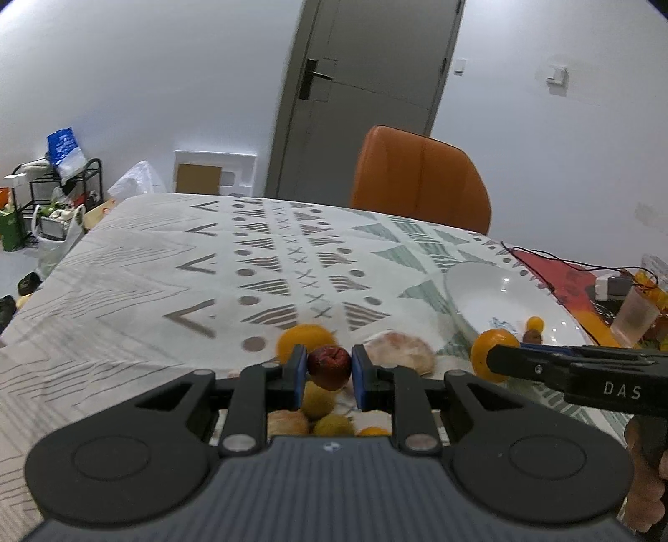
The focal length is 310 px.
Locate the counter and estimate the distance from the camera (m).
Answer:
(138, 267), 0.274 m

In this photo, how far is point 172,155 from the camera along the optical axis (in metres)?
1.428

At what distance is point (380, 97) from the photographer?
1.493 m

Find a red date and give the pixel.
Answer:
(329, 366)

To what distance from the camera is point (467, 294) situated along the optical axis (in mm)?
345

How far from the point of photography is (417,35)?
4.266ft

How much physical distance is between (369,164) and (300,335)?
58.3 cm

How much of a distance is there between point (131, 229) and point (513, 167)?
4.327 ft

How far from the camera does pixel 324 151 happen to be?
1612 mm

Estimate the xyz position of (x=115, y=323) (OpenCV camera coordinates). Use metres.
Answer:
(-0.174, 0.037, 0.205)

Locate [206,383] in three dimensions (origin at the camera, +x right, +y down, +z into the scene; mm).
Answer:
(-37, 31, 84)

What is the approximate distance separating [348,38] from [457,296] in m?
1.592

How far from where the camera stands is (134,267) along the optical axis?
272mm

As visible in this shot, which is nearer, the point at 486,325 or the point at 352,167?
the point at 486,325

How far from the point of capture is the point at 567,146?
79.1 cm

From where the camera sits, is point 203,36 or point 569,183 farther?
point 203,36

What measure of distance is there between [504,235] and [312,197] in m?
1.067

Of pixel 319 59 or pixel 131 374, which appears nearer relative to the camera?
pixel 131 374

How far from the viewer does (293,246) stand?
1.226ft
